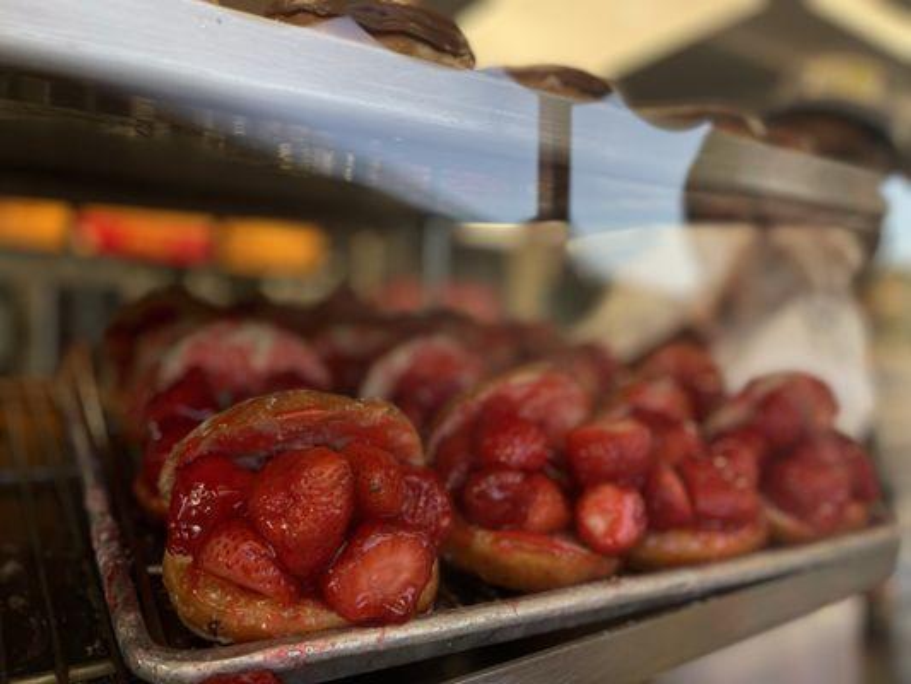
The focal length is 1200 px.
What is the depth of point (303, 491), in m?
0.409
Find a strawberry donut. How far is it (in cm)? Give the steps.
Pixel: (299, 517)
Edges: (170, 537), (446, 496)
Size in pixels = √((446 − 170)² + (537 − 496)²) = 279 px
Actual size ≈ 9.8 cm
Distance from the camera = focal length × actual size ÷ size in pixels = 1200 × 9.8 ÷ 279 = 42.2 cm
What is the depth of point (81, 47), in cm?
36.3
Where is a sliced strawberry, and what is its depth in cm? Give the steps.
Pixel: (303, 507)
Edges: (298, 577), (310, 448)
Size in pixels = √((310 − 298)² + (577 − 448)²) = 130 px
Actual size ≈ 4.4 cm
Distance from the camera = focal length × actual size ÷ size in pixels = 1200 × 4.4 ÷ 130 = 40.6 cm
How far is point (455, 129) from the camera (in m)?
0.442
